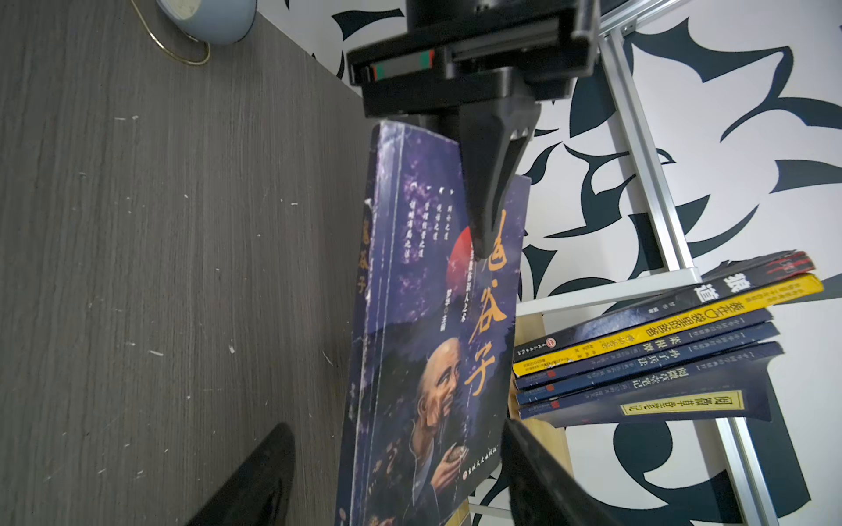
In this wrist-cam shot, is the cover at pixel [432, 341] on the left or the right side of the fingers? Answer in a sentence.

Aligning the TCP with the cover at pixel [432, 341] requires a shift to the right.

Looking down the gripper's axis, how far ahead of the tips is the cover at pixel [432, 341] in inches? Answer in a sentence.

Counting only the direction the gripper points, the cover at pixel [432, 341] is ahead of the jaw tips by 2.0 in.

